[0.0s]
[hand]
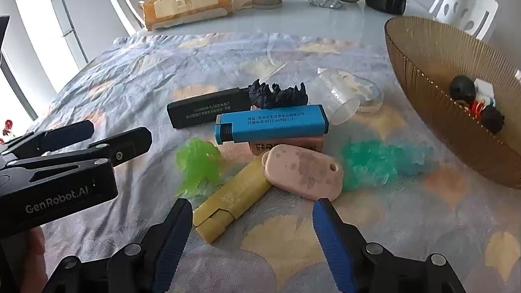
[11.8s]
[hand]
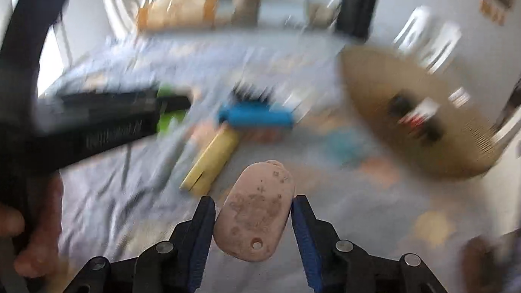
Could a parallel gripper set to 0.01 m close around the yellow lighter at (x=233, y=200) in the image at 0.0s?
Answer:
no
